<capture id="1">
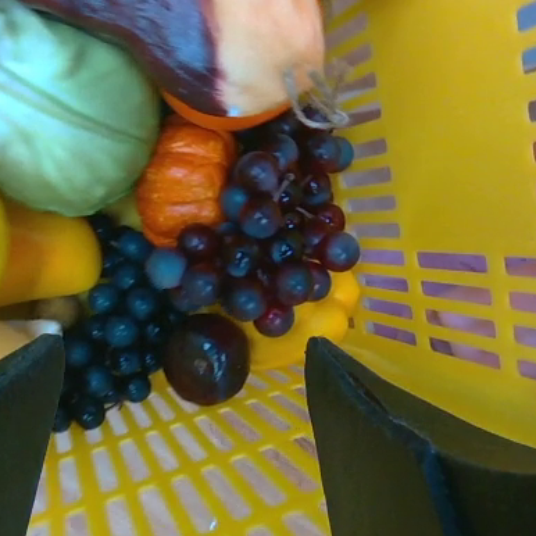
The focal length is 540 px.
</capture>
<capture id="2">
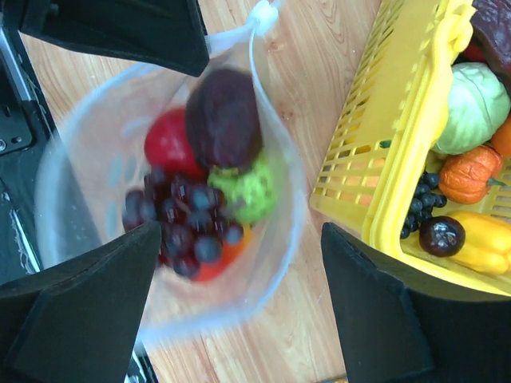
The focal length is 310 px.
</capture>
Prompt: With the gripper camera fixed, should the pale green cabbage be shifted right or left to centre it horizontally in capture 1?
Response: right

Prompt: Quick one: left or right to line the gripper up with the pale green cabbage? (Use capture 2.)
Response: right

